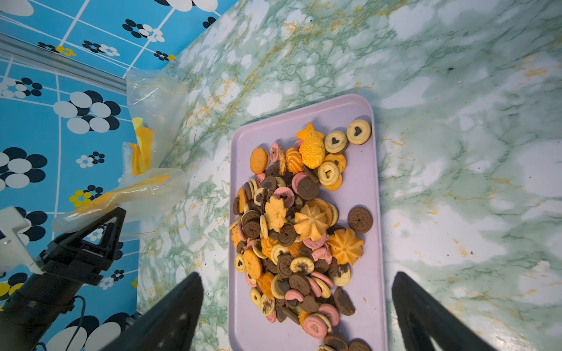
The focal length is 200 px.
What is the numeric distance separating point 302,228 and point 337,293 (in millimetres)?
93

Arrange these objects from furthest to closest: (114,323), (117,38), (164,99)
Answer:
(114,323), (117,38), (164,99)

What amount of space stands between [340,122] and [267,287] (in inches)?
9.71

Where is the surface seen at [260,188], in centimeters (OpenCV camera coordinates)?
(-5.1, 2.5, 32.0)

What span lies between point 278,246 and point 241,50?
368 mm

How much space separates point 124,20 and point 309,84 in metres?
0.52

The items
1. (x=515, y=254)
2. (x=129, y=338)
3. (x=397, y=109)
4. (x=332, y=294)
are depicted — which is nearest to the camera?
(x=129, y=338)

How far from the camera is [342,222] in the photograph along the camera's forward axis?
0.26m

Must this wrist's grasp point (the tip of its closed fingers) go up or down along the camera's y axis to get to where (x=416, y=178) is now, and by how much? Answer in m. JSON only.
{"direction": "up", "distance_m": 0.044}

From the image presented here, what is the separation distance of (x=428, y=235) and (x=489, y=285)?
0.192 ft

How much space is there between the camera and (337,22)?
11.43 inches

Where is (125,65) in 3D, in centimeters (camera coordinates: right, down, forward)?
(-52.0, -30.9, 61.1)

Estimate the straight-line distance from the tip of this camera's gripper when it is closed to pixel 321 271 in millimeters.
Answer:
178

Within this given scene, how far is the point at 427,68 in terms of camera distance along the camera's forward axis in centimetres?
22.3

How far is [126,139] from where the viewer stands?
2.284ft

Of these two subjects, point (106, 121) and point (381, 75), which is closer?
point (381, 75)

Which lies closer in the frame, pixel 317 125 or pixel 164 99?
pixel 317 125

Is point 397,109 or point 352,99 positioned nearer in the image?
point 397,109

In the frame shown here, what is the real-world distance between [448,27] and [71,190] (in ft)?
3.00

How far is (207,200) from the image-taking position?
1.394 ft

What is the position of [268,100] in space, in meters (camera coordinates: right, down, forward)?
(-0.041, -0.120, 0.350)

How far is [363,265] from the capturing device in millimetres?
240

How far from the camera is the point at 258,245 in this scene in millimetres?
286

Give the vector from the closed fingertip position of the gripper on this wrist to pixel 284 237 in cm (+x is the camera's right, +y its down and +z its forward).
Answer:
(-0.9, 2.9, 16.1)

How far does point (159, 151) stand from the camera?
50.4 cm

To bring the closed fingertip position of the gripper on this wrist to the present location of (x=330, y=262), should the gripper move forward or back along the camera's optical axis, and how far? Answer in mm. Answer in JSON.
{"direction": "forward", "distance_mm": 151}

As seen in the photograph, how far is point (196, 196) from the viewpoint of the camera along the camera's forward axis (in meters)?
0.45
